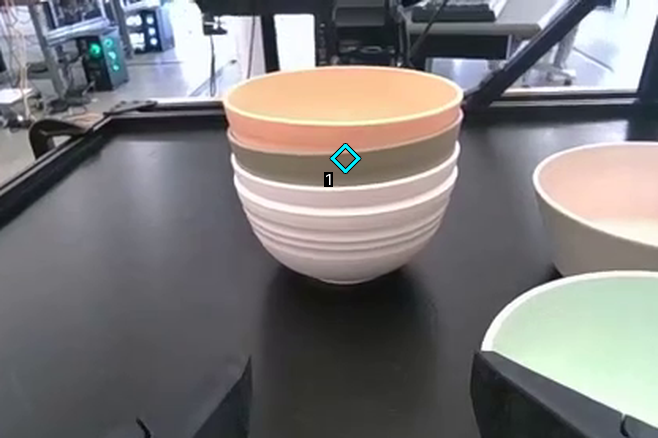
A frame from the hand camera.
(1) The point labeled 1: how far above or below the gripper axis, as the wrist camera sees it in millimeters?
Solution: Up 27 mm.
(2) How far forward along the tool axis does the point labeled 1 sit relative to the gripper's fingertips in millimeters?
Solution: 190 mm.
